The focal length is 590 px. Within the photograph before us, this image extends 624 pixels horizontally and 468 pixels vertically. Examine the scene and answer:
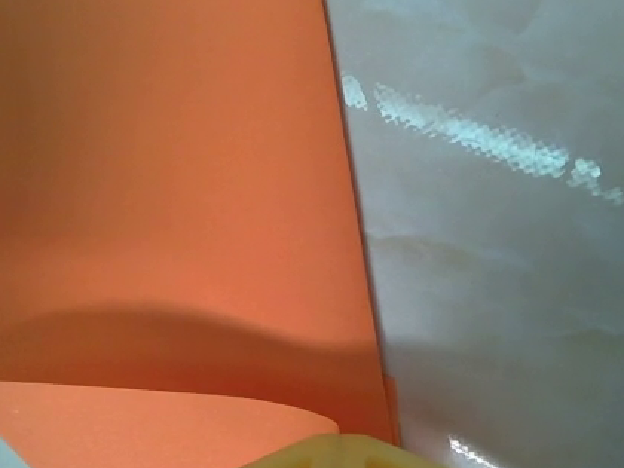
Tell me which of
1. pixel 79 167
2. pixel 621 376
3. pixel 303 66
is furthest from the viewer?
pixel 79 167

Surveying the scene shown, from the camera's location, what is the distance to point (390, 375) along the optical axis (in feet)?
0.355

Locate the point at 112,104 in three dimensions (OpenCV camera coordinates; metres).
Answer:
(-0.044, -0.028, 0.130)

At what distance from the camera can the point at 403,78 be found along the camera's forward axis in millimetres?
100

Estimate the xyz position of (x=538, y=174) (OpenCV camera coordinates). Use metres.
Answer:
(0.036, -0.009, 0.091)

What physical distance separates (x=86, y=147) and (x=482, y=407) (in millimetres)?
101

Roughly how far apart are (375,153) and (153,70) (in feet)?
0.170

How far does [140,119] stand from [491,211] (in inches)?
2.98

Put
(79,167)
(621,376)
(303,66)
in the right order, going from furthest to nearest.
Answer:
(79,167), (303,66), (621,376)

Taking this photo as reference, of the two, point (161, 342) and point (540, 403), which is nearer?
point (540, 403)

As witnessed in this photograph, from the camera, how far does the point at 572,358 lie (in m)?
0.091

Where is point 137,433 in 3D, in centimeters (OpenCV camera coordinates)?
(-4.0, 4.6, 13.6)

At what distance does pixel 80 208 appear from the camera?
0.449 feet

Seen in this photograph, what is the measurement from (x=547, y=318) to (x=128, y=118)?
0.307ft

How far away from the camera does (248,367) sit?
0.117 m

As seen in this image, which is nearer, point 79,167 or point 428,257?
point 428,257

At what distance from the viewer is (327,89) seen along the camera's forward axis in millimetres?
107

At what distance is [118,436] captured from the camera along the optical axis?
140mm

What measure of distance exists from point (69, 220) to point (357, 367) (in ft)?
0.255

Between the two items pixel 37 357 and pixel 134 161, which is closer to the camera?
pixel 134 161

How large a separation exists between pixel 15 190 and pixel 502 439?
0.412 ft

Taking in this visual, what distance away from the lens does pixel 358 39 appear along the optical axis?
10.4 cm

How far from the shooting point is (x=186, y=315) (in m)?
0.124
